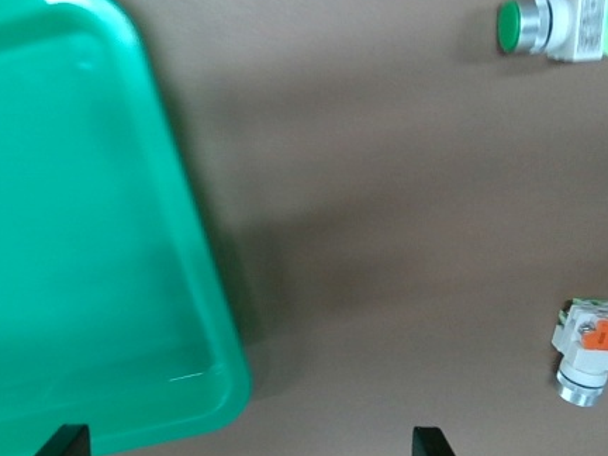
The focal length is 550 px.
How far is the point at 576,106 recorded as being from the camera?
30.3 cm

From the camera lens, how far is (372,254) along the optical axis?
0.327m

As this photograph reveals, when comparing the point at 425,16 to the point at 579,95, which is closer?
the point at 425,16

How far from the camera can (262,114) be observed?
293mm

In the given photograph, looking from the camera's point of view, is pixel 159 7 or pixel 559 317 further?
pixel 559 317

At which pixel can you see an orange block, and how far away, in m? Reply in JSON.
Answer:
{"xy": [593, 345], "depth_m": 0.328}

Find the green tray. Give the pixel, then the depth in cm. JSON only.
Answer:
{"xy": [185, 241], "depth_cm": 28.8}

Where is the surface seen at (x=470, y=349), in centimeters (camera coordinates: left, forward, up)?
(-10.8, 35.7, -7.9)

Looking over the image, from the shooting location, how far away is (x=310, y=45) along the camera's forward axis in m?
0.282

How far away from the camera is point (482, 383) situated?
36.8 centimetres

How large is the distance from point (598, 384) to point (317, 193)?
8.34 inches

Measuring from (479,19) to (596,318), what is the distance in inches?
7.37

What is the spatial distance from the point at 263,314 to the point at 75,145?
0.147 m

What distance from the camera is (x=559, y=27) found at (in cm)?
26.5

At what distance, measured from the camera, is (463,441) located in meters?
0.385

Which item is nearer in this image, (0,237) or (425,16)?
(425,16)

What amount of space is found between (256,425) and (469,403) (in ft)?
0.478

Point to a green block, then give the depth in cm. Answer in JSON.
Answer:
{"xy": [570, 19], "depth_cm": 26.4}

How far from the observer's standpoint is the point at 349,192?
0.313m

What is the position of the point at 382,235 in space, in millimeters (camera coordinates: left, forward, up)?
(-46, 324, -5)
